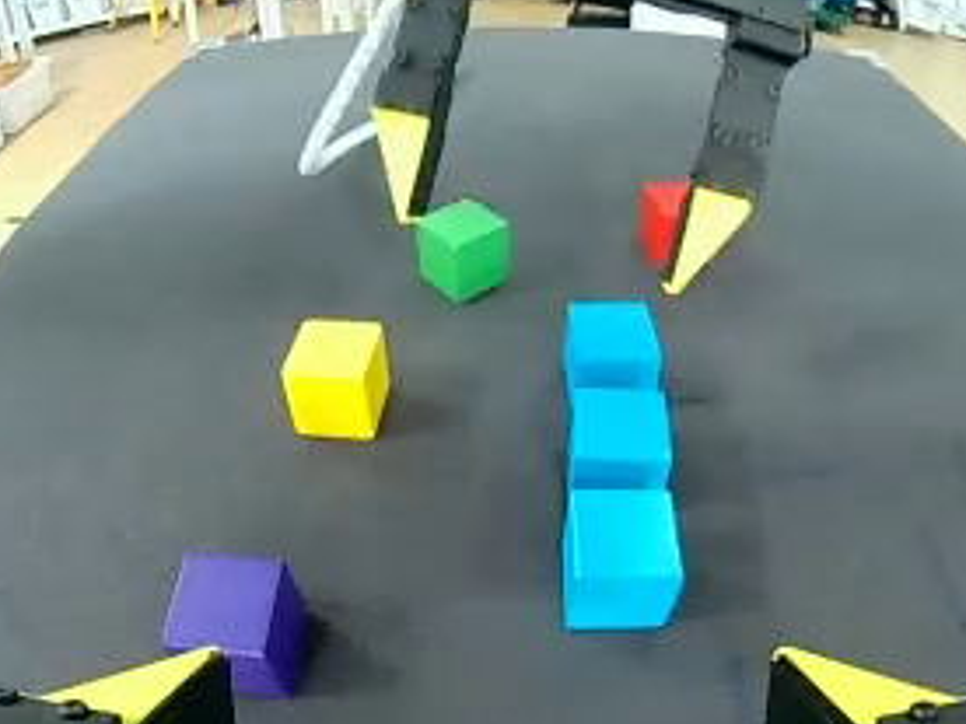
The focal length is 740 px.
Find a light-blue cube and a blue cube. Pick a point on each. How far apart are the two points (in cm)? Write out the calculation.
Light-blue cube: pixel (617, 557), depth ≈ 19.5 cm
Blue cube: pixel (617, 435), depth ≈ 22.8 cm
Gap across the image ≈ 3.2 cm
Depth gap = 22.8 − 19.5 = 3.3 cm
Distance = √(gap across the image² + depth gap²) = √(3.2² + 3.3²) = 4.6 cm
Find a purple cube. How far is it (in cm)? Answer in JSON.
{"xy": [236, 603], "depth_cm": 18.0}
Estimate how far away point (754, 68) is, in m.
0.215
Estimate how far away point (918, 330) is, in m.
0.318
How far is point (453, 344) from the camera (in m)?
0.303
